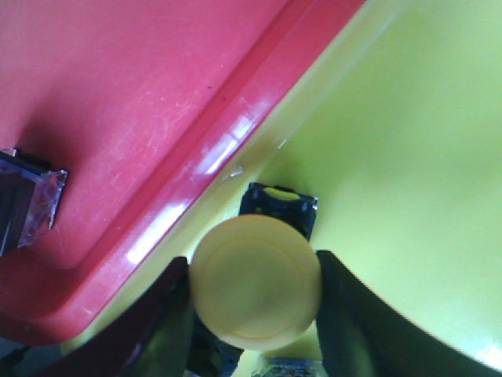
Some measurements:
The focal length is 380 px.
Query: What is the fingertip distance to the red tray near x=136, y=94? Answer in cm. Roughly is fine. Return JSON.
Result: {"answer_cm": 10}
